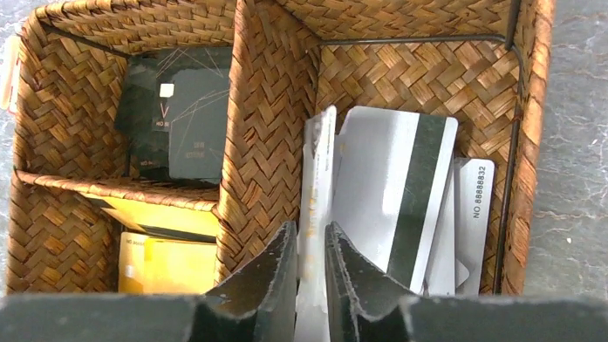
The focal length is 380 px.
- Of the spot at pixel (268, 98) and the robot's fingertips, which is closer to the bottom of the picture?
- the robot's fingertips
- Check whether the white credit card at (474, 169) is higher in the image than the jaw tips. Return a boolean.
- true
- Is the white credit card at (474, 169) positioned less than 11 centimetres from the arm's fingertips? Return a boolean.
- true
